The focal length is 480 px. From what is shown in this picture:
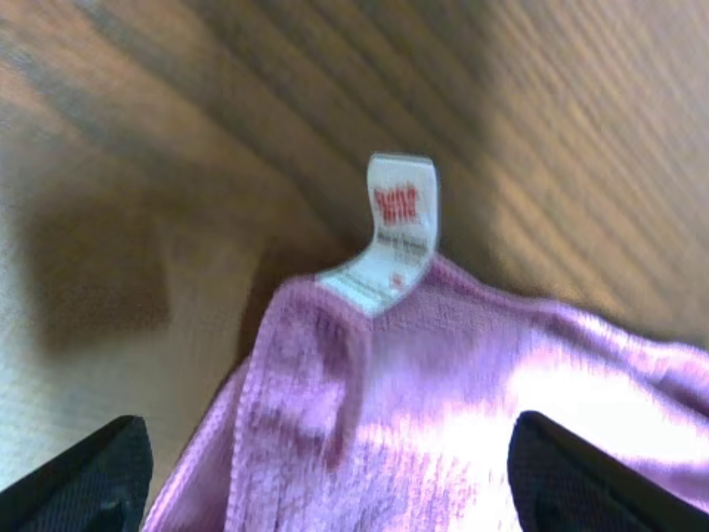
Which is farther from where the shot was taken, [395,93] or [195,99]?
[395,93]

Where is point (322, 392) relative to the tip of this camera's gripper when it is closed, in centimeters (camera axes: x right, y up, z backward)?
(-0.1, -0.2, -4.0)

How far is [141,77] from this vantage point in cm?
10.3

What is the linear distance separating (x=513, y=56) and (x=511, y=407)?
0.121 metres

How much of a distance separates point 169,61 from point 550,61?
126mm

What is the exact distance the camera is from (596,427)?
0.210m

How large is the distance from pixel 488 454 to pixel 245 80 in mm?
151

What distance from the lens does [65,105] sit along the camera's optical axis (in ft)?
0.317

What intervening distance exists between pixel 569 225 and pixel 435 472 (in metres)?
0.106

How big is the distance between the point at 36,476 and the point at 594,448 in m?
0.084

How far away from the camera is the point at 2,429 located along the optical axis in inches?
4.09

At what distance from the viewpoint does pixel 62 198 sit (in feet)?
0.329

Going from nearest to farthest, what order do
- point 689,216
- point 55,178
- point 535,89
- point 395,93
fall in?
point 55,178 → point 395,93 → point 535,89 → point 689,216

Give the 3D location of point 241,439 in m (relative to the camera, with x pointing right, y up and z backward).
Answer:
(-0.030, -0.046, -0.126)

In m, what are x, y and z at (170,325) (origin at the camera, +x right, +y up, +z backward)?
(-0.047, -0.015, -0.119)

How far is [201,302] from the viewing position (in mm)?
122

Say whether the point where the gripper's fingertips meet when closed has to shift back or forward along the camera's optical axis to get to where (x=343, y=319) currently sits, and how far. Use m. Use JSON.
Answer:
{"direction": "forward", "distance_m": 0.035}

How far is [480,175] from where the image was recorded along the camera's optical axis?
0.162m

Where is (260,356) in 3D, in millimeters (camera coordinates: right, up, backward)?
(-25, -24, -125)

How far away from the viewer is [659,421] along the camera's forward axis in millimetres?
227

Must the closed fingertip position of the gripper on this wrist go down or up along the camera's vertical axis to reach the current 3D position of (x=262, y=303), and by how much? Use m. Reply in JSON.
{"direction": "up", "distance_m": 0.023}

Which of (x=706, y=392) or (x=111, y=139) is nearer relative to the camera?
(x=111, y=139)

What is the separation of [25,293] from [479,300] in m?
0.134

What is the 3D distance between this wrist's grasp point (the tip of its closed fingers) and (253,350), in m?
0.039

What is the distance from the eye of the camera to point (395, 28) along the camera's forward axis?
13.3 centimetres

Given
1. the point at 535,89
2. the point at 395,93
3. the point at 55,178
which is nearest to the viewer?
the point at 55,178
